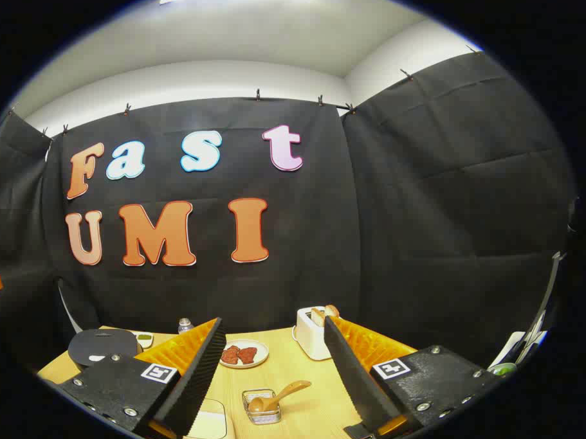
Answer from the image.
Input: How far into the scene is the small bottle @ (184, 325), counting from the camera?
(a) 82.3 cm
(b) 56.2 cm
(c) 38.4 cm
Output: (b)
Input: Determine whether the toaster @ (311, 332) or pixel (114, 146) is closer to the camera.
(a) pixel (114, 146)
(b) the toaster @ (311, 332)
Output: (b)
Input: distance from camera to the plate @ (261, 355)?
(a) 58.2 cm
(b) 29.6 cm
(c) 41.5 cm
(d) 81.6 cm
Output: (a)
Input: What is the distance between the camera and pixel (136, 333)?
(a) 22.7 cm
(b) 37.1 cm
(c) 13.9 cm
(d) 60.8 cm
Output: (d)
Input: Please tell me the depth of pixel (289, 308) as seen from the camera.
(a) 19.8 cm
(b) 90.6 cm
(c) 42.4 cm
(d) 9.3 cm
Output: (b)
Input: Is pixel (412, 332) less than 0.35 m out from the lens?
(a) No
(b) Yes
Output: (a)
